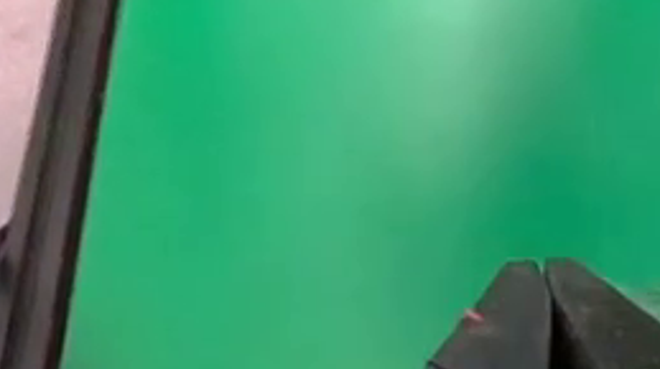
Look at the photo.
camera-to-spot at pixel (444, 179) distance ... 330 mm.
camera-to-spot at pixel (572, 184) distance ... 331 mm.
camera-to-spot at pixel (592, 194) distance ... 329 mm.
